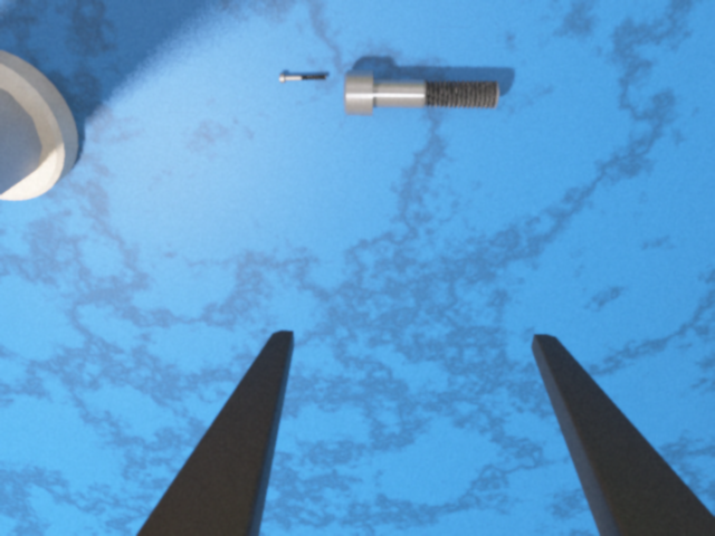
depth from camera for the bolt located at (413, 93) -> Depth: 292 mm.
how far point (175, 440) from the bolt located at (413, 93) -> Roughly 375 mm in a straight line.
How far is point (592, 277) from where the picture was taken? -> About 372 mm from the camera.
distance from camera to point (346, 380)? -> Looks like 435 mm.
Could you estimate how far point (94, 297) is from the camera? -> Its depth is about 403 mm.
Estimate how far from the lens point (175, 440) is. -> Maybe 485 mm.
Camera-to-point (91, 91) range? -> Close to 320 mm.
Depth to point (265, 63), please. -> Around 307 mm.
